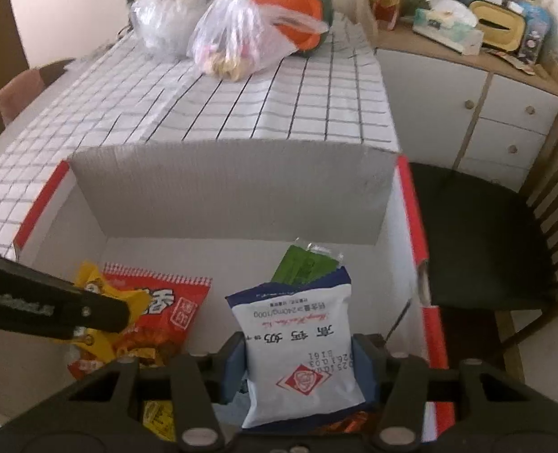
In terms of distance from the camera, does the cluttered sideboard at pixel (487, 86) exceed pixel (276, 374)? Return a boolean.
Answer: True
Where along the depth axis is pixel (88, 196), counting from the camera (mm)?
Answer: 273mm.
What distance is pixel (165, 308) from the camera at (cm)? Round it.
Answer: 22cm or so.
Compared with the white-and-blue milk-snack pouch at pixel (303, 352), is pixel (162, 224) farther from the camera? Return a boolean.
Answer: True
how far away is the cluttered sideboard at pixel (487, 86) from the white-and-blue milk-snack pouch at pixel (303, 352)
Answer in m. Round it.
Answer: Looks like 0.81m.
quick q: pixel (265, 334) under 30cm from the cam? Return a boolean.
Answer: True
